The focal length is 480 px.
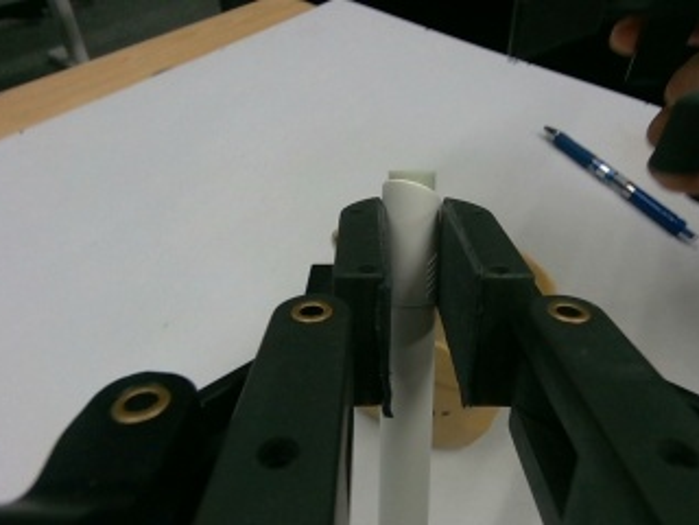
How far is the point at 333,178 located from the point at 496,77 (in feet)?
0.763

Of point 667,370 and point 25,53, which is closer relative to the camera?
point 667,370

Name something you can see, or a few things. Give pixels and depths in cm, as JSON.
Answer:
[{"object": "white pen", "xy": [409, 329], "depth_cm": 10.2}]

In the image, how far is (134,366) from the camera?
0.785 feet

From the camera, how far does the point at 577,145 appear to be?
0.373 m

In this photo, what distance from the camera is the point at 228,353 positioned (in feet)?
0.809

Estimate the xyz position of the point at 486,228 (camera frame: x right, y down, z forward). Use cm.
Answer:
(2.4, -0.6, 8.1)

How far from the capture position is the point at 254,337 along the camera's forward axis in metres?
0.253

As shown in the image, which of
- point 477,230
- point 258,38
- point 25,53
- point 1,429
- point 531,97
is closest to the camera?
point 477,230

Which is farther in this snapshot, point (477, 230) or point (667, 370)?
point (667, 370)

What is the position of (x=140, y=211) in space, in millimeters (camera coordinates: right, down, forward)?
(-134, -33, 314)

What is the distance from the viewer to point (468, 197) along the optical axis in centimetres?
33.9

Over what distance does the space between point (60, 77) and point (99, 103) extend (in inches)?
3.79

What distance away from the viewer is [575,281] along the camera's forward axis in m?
0.290

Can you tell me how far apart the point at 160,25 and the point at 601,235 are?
205.6cm

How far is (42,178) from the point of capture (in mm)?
330

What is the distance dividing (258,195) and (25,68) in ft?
5.823

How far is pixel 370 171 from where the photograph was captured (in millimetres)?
354
